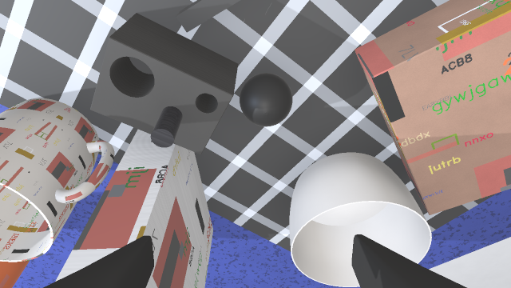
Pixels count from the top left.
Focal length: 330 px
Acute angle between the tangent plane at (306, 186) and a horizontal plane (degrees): 83
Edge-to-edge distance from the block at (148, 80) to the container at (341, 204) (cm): 10
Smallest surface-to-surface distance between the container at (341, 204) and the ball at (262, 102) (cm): 7
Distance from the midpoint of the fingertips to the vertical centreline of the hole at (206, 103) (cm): 4
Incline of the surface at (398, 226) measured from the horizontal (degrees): 82
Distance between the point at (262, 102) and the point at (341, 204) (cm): 10
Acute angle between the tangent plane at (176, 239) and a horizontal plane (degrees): 90
